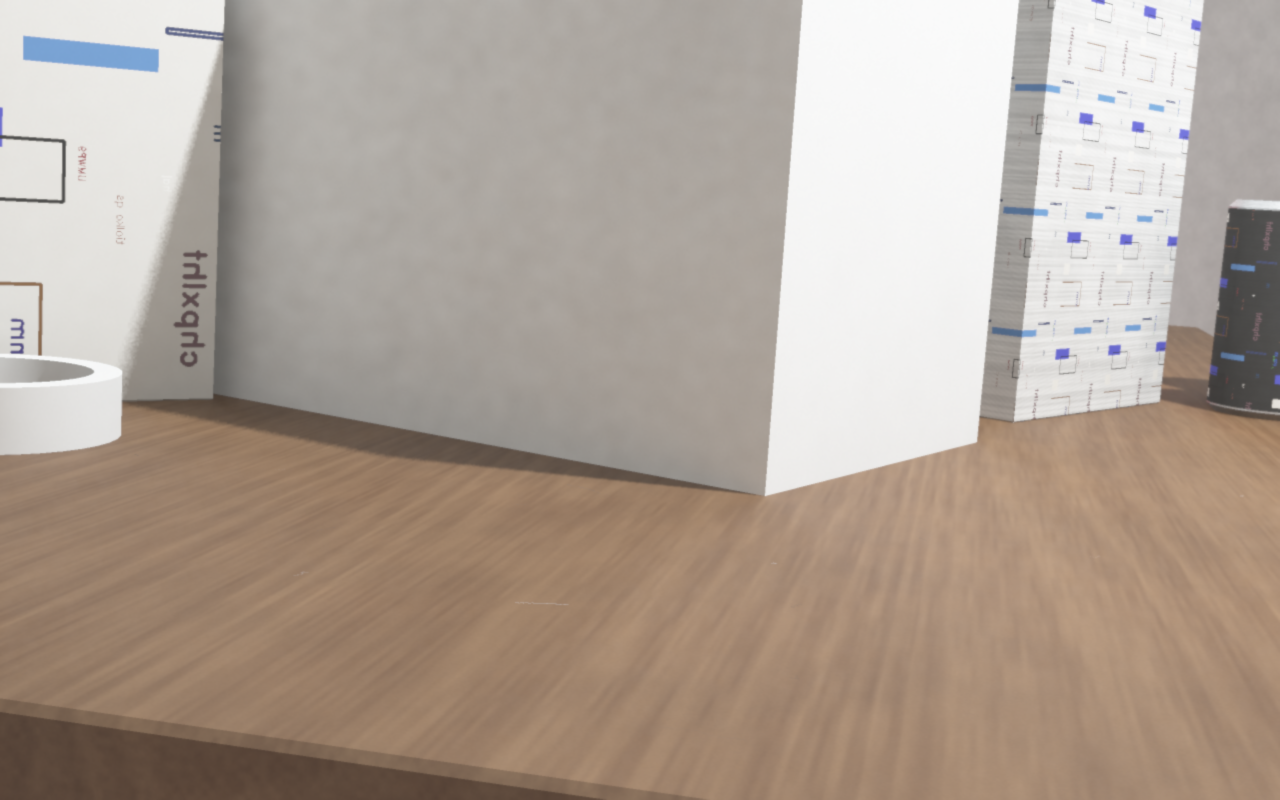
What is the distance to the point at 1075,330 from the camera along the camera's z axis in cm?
85.5

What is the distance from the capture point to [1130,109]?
2.845 feet

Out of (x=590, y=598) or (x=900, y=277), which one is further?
(x=900, y=277)

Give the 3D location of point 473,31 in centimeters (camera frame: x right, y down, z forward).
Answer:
(-6.7, -14.7, 63.9)

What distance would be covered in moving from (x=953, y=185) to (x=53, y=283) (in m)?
0.385

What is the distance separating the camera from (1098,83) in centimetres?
83.6

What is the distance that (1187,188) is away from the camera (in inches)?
148.37

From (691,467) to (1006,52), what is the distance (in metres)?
0.259

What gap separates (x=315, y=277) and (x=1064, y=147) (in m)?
0.386

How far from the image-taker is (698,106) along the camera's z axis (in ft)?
1.913

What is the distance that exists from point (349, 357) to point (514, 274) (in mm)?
98

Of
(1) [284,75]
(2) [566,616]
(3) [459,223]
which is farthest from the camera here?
(1) [284,75]

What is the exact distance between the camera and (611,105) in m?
0.605

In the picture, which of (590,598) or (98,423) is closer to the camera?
(590,598)

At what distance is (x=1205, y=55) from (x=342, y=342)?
345.4 cm

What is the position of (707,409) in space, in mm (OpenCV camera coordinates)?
(25, 4, 591)

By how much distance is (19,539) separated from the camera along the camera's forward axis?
0.445 metres

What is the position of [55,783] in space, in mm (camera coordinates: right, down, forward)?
(-115, 76, 315)

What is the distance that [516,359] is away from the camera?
63.9 cm

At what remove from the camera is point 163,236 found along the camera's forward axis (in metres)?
0.698

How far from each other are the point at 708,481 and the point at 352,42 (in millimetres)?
248

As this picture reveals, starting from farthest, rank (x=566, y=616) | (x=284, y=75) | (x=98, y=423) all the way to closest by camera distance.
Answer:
(x=284, y=75), (x=98, y=423), (x=566, y=616)

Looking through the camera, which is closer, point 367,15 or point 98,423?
point 98,423
